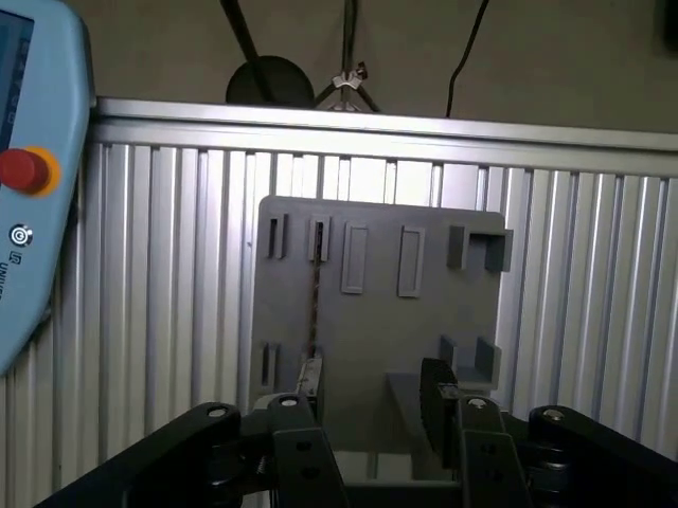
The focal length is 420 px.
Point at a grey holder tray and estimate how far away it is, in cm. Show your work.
Pixel: (410, 274)
Endpoints: (369, 450), (386, 206)
Apparent span = sqrt((386 - 369)^2 + (450 - 206)^2) = 245 px
Physical span ≈ 21.3 cm
Depth = focal length * physical span / apparent span = 420 * 21.3 / 245 = 36.5 cm
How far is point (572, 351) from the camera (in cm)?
36.8
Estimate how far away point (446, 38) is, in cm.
110.9
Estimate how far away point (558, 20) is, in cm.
111.0
